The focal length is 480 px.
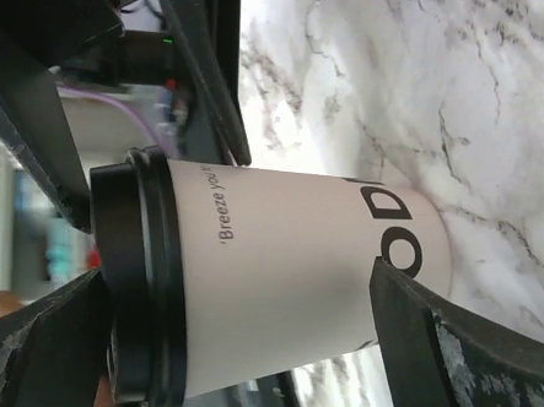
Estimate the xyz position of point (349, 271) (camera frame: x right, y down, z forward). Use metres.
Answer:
(0.025, 0.022, 0.154)

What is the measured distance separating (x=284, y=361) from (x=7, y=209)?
2672 mm

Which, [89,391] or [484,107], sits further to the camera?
[484,107]

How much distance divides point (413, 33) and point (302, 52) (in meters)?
0.10

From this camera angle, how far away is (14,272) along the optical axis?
2392mm

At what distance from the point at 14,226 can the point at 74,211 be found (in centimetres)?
265.3

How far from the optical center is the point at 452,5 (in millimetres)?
176

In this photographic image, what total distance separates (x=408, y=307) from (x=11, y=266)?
8.660ft

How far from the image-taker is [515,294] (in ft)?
0.51

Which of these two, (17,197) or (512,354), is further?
(17,197)

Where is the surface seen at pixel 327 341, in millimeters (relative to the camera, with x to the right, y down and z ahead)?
(18, 45, 157)

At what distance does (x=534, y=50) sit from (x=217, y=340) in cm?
12.6

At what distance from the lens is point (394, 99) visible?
0.21 m

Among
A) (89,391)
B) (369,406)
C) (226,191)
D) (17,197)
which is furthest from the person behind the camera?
(17,197)

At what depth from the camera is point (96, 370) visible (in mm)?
127

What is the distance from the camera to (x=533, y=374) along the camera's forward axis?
0.213 feet

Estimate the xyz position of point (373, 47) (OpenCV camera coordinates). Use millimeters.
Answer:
(46, -71, 220)

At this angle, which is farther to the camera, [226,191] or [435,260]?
[435,260]

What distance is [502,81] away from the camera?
15.6 cm

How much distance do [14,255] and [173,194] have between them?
2648mm

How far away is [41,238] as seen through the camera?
249.7 cm

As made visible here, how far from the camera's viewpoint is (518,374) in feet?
0.22

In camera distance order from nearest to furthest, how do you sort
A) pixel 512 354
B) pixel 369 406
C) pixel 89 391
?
pixel 512 354, pixel 89 391, pixel 369 406
